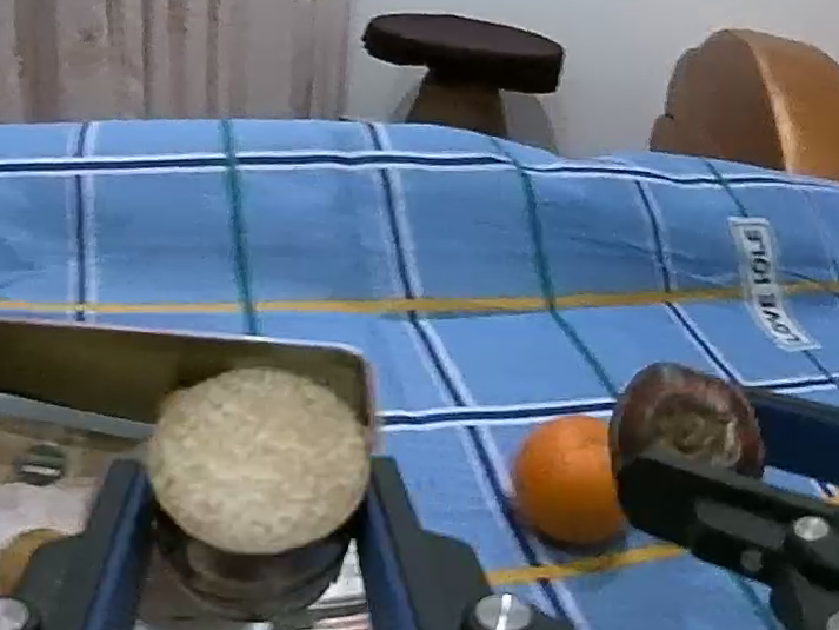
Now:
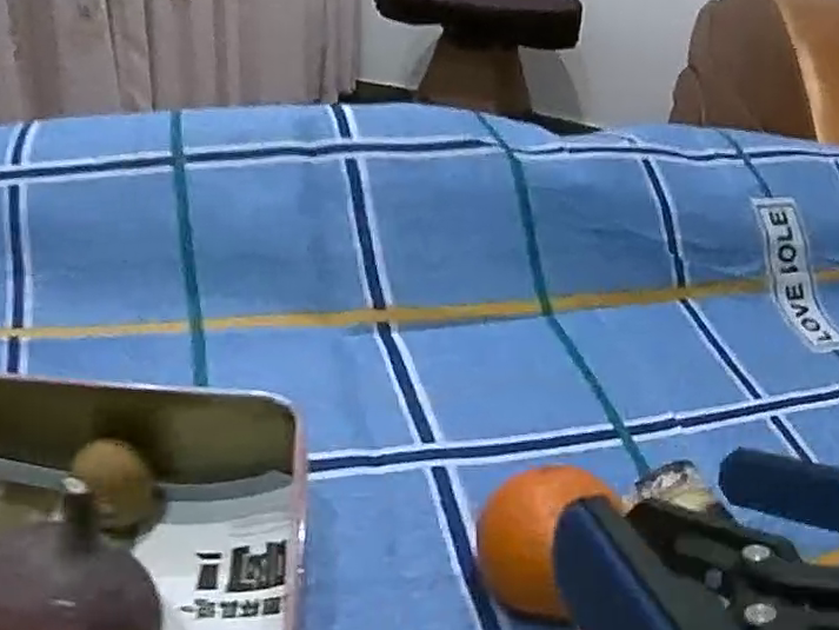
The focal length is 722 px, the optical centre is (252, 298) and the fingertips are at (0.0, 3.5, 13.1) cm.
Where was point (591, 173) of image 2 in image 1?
[590, 190]
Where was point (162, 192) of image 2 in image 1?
[216, 189]
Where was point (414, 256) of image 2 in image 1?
[438, 254]
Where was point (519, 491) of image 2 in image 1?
[549, 434]
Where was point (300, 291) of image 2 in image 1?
[338, 280]
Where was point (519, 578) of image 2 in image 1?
[553, 505]
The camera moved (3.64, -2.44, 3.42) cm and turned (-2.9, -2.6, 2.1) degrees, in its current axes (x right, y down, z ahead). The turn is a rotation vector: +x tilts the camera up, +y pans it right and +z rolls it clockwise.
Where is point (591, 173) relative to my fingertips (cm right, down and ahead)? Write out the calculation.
In image 1: (590, 190)
Lens distortion: too large to triangulate
Depth by eye: about 31.3 cm
Right of the camera: about 16.1 cm
Down from the camera: about -5.9 cm
From the fingertips = (right, down, depth) - fingertips = (16.1, -5.9, 31.3) - (0.0, 3.5, 13.1) = (16.1, -9.4, 18.2) cm
Would closing now pinch that exact spot? no
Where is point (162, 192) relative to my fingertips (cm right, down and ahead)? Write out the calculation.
In image 1: (216, 189)
Lens distortion: small
Corrected for the turn = (216, 189) rotated by (2.9, 2.6, -2.1) degrees = (244, 152)
Parallax in x = 244 - 162 = 82 px
Pixels from centre = 244 - 252 = -8 px
Depth = (focal length * move right - pixels from centre * move ahead) / parallax = (722 * 3.64 - (-8) * 3.42) / 82 = (2628.08 - (-27.36)) / 82 = 2655.44 / 82 = 32.4 cm
Right of the camera = (x - centre x) * depth / focal length = (162 - 252) * 32.4 / 722 = -4.0 cm
Down from the camera = (y - centre y) * depth / focal length = (192 - 298) * 32.4 / 722 = -4.8 cm
From the fingertips = (right, down, depth) - fingertips = (-4.0, -4.8, 32.4) - (0.0, 3.5, 13.1) = (-4.0, -8.3, 19.3) cm
Would closing now pinch that exact spot? no
